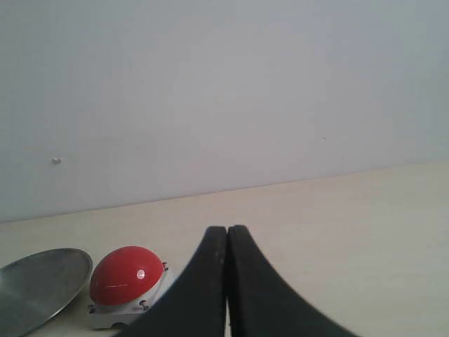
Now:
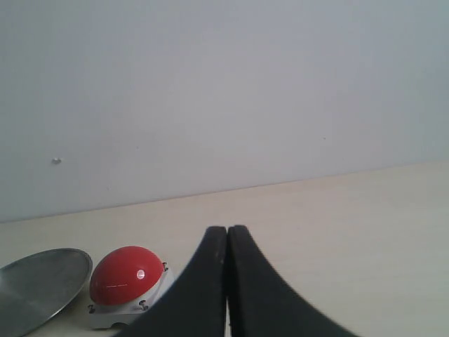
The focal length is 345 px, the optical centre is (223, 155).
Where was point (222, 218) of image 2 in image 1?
[221, 218]
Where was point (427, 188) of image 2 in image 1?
[427, 188]
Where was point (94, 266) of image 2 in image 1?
[94, 266]
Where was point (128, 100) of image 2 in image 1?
[128, 99]
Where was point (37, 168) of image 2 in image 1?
[37, 168]
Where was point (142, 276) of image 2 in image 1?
[142, 276]
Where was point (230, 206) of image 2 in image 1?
[230, 206]
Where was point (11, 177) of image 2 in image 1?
[11, 178]
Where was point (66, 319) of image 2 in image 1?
[66, 319]
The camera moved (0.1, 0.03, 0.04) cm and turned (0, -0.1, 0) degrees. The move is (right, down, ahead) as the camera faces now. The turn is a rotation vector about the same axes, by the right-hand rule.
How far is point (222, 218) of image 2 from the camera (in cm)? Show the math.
Same point in image 1: (221, 218)
Lens distortion: small
With the camera's turn undone = (221, 218) rotated by (0, 0.1, 0) degrees = (222, 218)
Shift in x = 222 - 222 = 0 px, too small to triangulate
Depth: about 59.6 cm
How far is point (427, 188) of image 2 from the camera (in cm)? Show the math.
Same point in image 1: (427, 188)
Lens distortion: small
With the camera's turn undone = (427, 188) rotated by (0, 0.1, 0) degrees = (428, 188)
Shift in x = 428 - 427 = 1 px, too small to triangulate
Depth: about 56.4 cm
